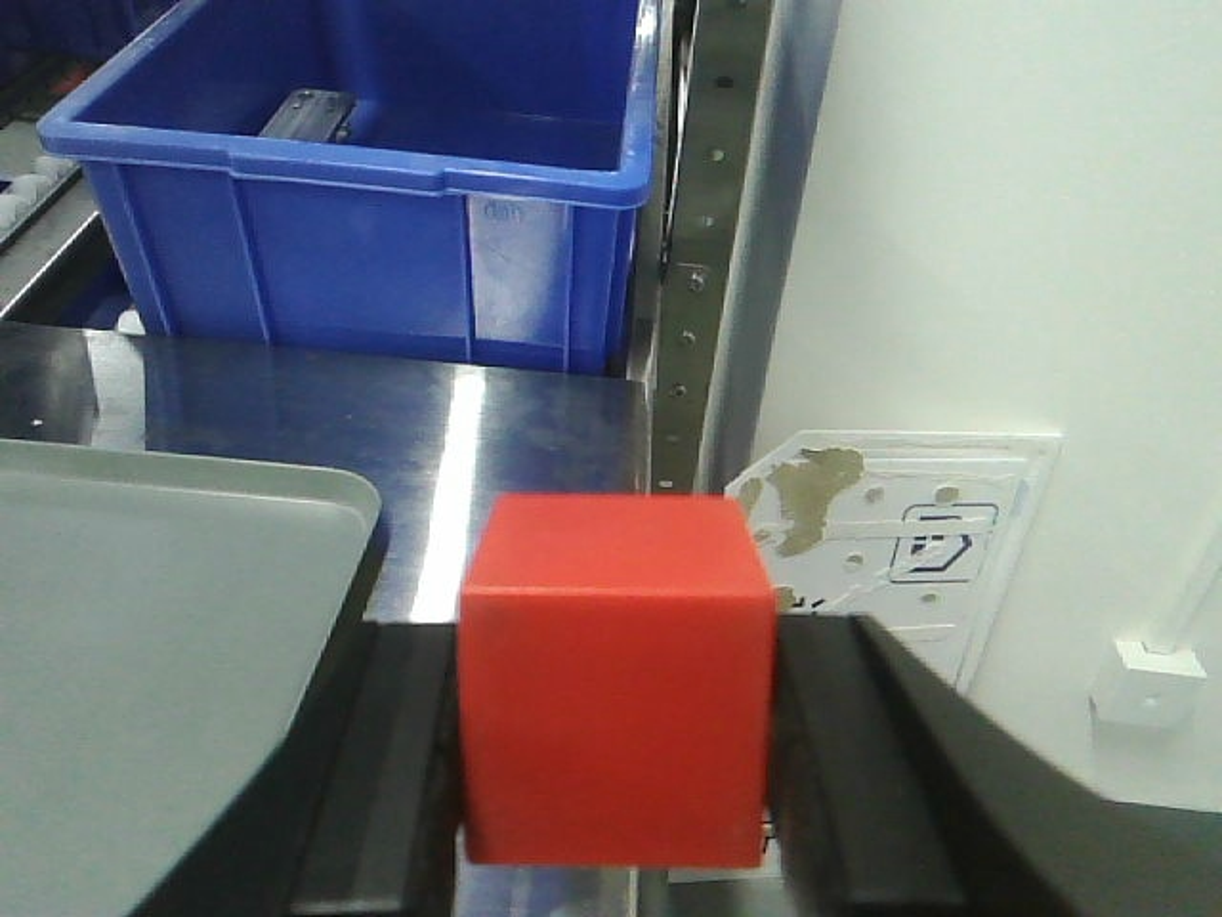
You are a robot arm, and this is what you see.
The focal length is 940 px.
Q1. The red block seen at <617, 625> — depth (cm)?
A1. Somewhere near 9.4 cm.

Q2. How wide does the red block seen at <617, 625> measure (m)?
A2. That'd be about 0.032 m.

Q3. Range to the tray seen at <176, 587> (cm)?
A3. Approximately 42.0 cm.

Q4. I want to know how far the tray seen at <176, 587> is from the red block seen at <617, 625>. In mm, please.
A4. That's roughly 382 mm.

